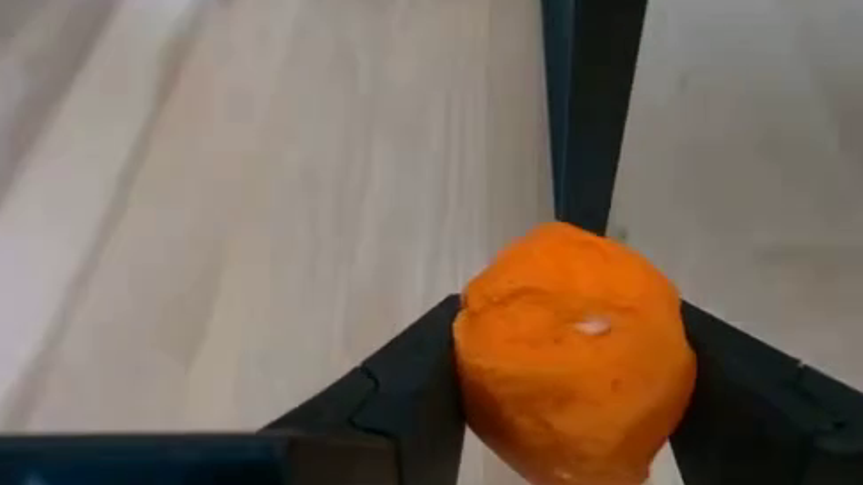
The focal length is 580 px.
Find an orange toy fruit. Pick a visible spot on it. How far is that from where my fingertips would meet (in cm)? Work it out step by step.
Where the fingertips would meet: at (555, 316), depth ≈ 10.9 cm
Orange toy fruit: at (574, 354), depth ≈ 7.8 cm
Forward = object depth − fingertip depth = 7.8 − 10.9 = -3.1 cm
Right of the fingertips ≈ 0.0 cm
Down from the fingertips ≈ 0.0 cm
Total distance = √(forward² + right² + down²) = √((-3.1)² + 0.0² + 0.0²) = 3.1 cm
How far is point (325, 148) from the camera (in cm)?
23.1
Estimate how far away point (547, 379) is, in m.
0.08
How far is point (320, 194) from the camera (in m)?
0.22
